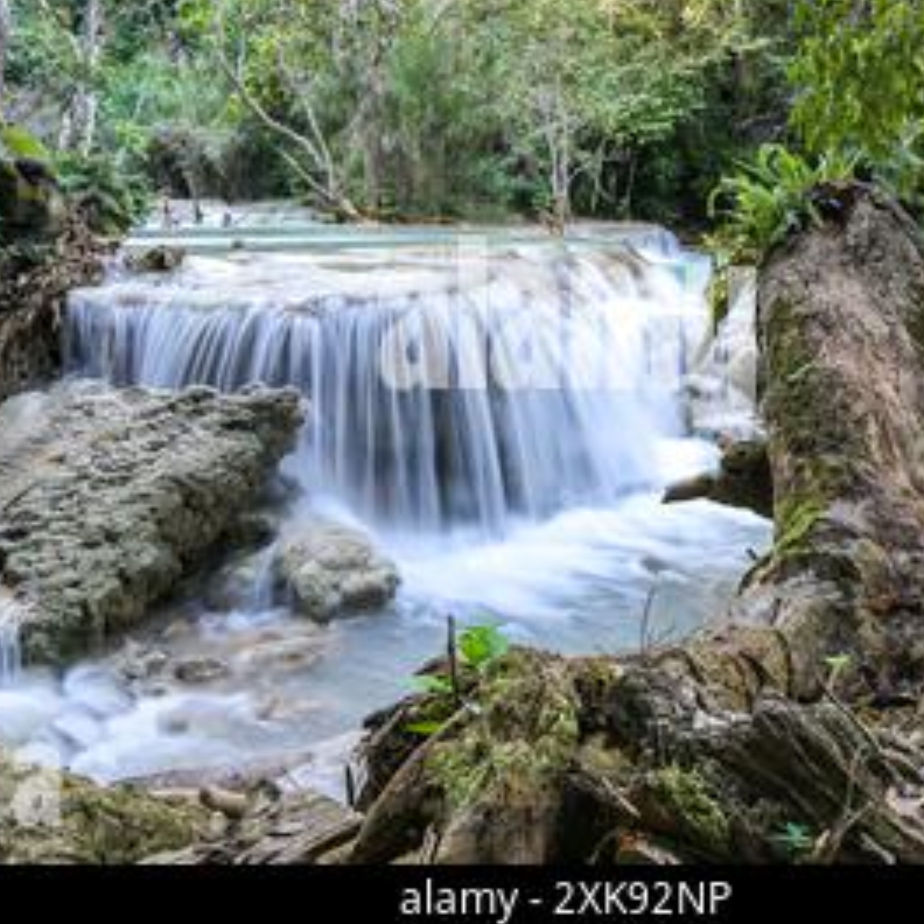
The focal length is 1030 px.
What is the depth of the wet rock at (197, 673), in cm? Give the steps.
Edge pixels: (173, 674), (227, 669)
Physical size ≈ 25.8 cm
Size in the image = √((227 − 173)² + (674 − 669)²) = 54 px
Distance from the camera = focal length × physical size / size in the image = 1030 × 25.8 / 54 = 492.1 cm
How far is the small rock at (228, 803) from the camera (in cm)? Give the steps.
Edge pixels: (199, 798), (250, 808)
Physical size ≈ 14.1 cm
Size in the image = √((250 − 199)² + (808 − 798)²) = 52 px
Distance from the camera = focal length × physical size / size in the image = 1030 × 14.1 / 52 = 279.3 cm
